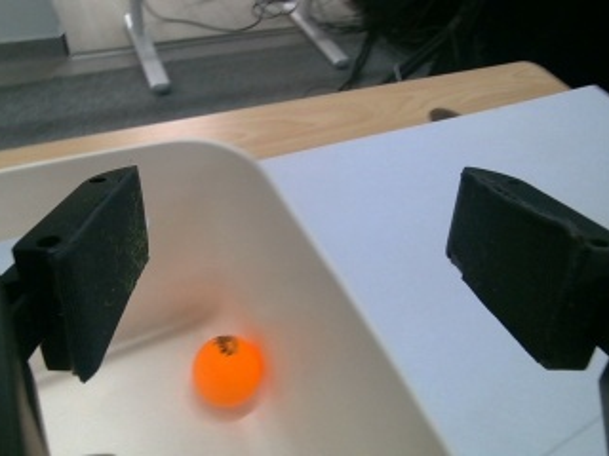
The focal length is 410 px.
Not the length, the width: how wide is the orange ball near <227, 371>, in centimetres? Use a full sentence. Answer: The real-world width of the orange ball near <227, 371> is close to 4.3cm.
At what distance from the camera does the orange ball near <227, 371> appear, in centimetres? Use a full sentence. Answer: The orange ball near <227, 371> lies at roughly 23.8cm from the camera.
